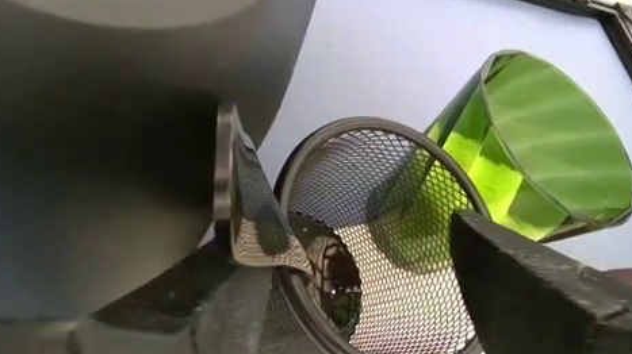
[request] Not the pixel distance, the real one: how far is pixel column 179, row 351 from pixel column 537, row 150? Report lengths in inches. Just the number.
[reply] 8.7
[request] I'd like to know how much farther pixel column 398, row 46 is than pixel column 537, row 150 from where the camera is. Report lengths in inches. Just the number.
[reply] 5.2
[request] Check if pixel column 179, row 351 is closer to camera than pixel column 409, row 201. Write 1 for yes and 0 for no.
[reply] 1
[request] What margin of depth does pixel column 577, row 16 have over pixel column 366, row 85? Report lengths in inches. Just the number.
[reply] 7.3
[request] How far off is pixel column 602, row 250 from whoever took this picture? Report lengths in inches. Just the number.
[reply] 14.2
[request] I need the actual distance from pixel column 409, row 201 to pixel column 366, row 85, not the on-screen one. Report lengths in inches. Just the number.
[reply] 5.9
